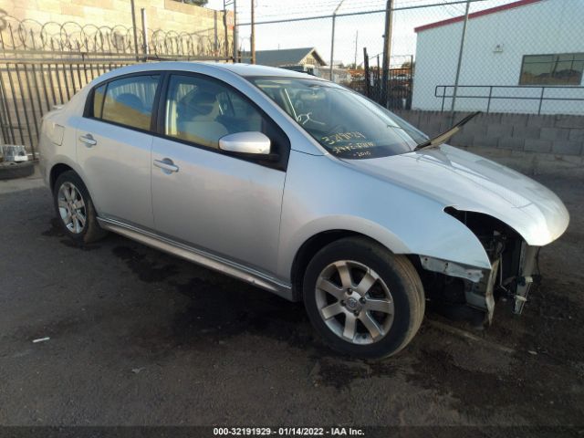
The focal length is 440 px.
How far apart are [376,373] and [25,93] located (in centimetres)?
976

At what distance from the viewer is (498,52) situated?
18344 millimetres

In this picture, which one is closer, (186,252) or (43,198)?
(186,252)

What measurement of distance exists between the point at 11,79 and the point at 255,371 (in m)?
7.82

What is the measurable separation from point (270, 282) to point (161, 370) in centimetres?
88

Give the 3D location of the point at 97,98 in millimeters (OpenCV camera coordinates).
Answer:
(-1801, -1118, 4031)

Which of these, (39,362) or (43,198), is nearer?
(39,362)

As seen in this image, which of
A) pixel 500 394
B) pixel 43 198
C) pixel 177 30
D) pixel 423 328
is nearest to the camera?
pixel 500 394

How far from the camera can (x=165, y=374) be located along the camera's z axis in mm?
2549

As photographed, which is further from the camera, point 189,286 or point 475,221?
point 189,286

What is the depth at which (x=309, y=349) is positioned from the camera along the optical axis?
9.30 feet

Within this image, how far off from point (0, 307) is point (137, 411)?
67.6 inches

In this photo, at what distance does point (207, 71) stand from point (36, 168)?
6050mm

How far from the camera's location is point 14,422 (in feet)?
7.12

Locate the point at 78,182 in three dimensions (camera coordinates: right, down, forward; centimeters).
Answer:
(-205, -35, 419)

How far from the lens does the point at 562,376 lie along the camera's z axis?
260cm

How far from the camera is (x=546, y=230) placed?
2.54 metres

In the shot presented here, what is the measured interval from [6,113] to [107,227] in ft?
19.6

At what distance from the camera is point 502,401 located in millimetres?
2393

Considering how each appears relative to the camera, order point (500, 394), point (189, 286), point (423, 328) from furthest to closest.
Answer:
1. point (189, 286)
2. point (423, 328)
3. point (500, 394)

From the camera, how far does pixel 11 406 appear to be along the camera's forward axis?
89.5 inches

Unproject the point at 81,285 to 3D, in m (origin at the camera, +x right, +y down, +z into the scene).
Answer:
(-1.75, 0.55, 3.63)

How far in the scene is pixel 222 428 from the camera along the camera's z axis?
2.18 m
